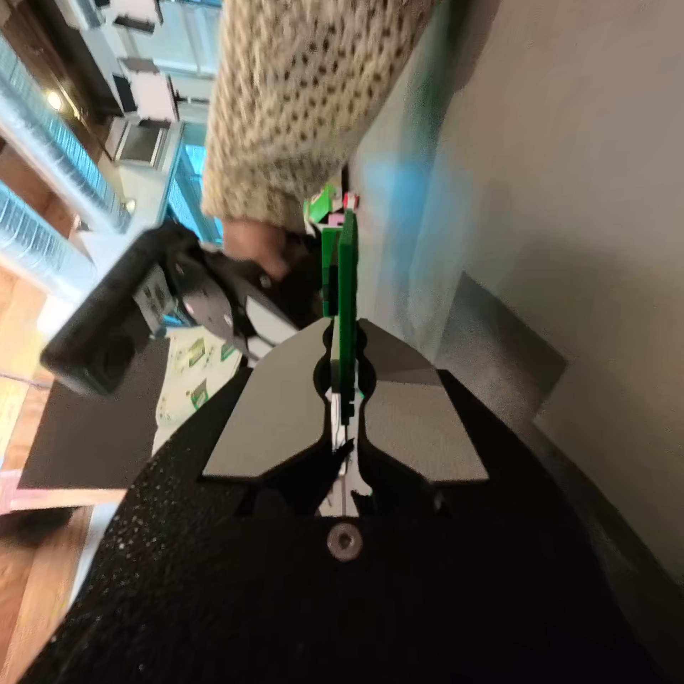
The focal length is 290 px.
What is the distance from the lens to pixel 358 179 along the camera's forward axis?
414 millimetres

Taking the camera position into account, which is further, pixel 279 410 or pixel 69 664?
pixel 279 410

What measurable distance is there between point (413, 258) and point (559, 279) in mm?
121

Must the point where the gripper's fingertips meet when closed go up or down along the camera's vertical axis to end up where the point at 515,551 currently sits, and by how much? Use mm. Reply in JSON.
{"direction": "down", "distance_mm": 46}

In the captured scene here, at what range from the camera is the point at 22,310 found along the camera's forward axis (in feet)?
8.540

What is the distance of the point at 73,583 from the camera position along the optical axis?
2955 millimetres

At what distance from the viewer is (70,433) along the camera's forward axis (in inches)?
21.81

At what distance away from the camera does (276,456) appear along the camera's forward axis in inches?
2.67

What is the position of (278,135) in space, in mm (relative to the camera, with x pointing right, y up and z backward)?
(-35, 114, -159)

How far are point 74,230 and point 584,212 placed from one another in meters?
4.148

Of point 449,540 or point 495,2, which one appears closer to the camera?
point 449,540

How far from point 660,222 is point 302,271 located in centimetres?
15.3

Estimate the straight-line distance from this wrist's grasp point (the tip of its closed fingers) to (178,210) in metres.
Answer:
5.222

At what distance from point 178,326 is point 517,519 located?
5.522 feet

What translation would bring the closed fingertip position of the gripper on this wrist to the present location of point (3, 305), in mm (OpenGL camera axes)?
(-3024, 320, -2421)

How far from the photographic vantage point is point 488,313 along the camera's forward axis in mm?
115

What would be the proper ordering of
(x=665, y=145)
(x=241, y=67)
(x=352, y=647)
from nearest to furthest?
(x=352, y=647) < (x=665, y=145) < (x=241, y=67)

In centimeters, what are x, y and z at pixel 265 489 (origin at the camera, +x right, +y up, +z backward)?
(-1.7, -3.2, -6.2)

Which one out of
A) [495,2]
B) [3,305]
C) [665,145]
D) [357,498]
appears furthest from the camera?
[3,305]

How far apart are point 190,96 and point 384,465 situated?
206.96 inches

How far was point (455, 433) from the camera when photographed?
7.4cm

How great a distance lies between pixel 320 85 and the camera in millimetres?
143

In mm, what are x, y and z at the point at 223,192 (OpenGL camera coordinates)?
(-75, 95, -182)

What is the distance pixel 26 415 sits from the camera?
280.2 centimetres

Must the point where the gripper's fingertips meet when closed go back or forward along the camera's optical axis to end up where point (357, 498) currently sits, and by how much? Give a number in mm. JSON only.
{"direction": "forward", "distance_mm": 160}

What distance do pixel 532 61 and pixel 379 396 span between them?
12.1cm
